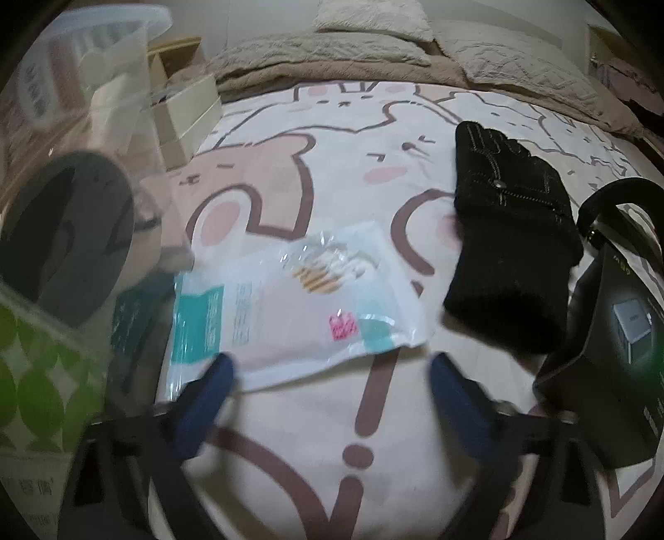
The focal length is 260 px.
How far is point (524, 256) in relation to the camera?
0.110 m

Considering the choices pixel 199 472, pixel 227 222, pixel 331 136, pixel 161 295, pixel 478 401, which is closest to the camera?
pixel 478 401

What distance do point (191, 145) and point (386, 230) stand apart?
373mm

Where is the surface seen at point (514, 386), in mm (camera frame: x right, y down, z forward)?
(97, 53, 100)

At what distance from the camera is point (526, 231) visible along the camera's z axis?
122mm

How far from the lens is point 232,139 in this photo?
1.169 ft

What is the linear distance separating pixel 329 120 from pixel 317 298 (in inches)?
12.92

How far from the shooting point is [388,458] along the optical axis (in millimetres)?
93

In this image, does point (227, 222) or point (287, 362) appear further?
point (227, 222)

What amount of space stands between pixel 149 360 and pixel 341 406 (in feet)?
0.396

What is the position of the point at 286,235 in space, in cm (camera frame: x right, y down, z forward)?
(-3.2, -3.8, 19.2)

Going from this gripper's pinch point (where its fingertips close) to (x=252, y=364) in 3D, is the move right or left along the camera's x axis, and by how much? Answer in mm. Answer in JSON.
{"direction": "left", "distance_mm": 42}

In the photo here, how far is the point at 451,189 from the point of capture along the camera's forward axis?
20.0 cm

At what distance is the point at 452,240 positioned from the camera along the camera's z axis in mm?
164

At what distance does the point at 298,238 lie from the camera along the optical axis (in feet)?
0.615

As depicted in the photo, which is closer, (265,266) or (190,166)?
(265,266)

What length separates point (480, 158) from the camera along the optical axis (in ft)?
0.594

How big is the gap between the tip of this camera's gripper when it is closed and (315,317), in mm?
21

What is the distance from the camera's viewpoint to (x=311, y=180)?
236 millimetres

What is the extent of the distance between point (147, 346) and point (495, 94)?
2.622 feet

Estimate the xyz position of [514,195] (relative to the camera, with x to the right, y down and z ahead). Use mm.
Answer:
(136, -65, 143)

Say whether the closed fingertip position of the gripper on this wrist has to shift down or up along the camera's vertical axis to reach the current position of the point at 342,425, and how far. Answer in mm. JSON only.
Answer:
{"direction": "down", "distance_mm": 31}

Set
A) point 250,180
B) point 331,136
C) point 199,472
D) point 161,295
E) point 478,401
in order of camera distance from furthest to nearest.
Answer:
point 331,136, point 250,180, point 161,295, point 199,472, point 478,401

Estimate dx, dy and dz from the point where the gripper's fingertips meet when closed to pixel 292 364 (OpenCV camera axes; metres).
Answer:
(-0.019, 0.007, -0.002)

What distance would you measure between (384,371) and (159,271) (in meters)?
0.157

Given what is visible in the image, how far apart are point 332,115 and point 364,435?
1.403 feet

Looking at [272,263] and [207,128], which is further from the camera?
[207,128]
